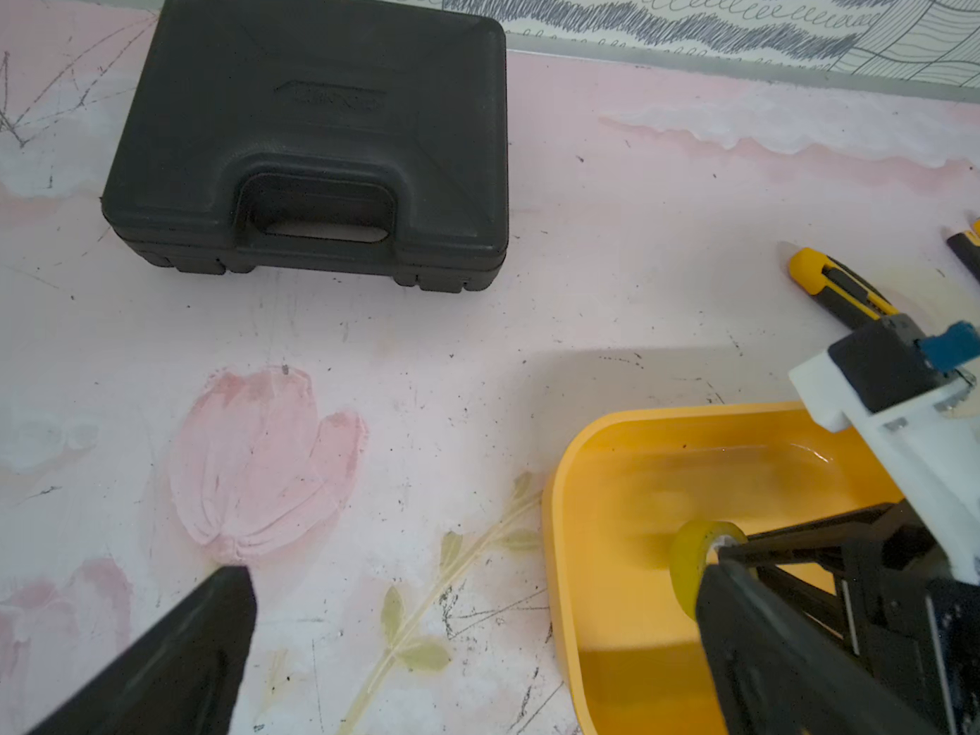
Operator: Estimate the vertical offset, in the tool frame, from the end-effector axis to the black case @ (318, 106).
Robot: up: 0.067 m
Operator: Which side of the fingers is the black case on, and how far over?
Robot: left: 0.099 m
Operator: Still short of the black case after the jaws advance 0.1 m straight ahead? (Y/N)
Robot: Y
